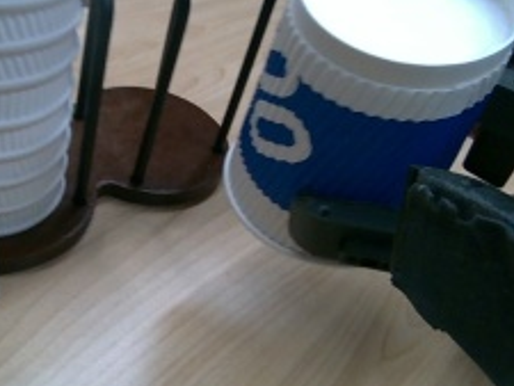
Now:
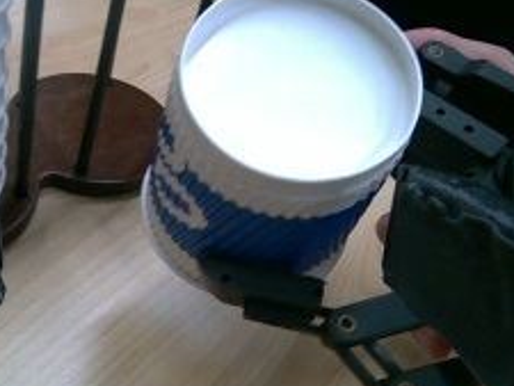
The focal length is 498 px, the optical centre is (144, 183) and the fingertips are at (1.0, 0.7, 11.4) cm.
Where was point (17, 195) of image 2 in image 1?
[76, 203]
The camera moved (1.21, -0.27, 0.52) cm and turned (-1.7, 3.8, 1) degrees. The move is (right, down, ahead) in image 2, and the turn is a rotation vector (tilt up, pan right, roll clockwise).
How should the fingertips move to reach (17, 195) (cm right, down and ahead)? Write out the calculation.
Match in image 1: (76, 203)
Lens distortion: small
Corrected for the turn = (76, 203) rotated by (1.7, -3.8, -1) degrees = (42, 190)
Disparity in x = 42 − 17 = 25 px
Pixels from centre = 42 − 144 = -102 px
Depth = (focal length × move right − pixels from centre × move ahead) ÷ disparity = (498 × 1.21 − (-102) × 0.52) ÷ 25 = (602.58 − (-53.04)) ÷ 25 = 655.62 ÷ 25 = 26.2 cm
Right of the camera = (x − centre x) × depth ÷ focal length = (17 − 144) × 26.2 ÷ 498 = -6.7 cm
Down from the camera = (y − centre y) × depth ÷ focal length = (195 − 183) × 26.2 ÷ 498 = 0.6 cm
From the fingertips = (right, down, depth) − fingertips = (-6.7, 0.6, 26.2) − (1.0, 0.7, 11.4) = (-7.7, -0.1, 14.8) cm
If I closed now, would that point be between the fingertips? no
